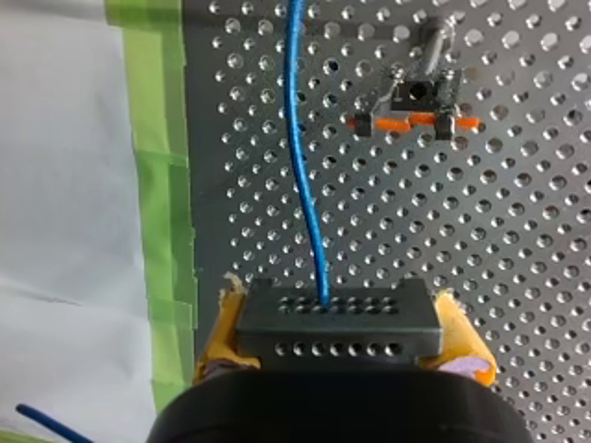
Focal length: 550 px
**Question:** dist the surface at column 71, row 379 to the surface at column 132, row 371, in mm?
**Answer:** Estimated: 74mm.

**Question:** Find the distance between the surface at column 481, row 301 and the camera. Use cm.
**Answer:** Roughly 37.8cm.

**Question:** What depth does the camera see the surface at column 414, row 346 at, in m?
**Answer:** Around 0.106m.

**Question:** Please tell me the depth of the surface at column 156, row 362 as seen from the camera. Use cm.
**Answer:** About 49.2cm.

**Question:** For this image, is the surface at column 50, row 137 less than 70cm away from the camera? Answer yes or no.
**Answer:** Yes.

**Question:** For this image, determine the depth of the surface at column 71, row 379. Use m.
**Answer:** It's about 0.538m away.

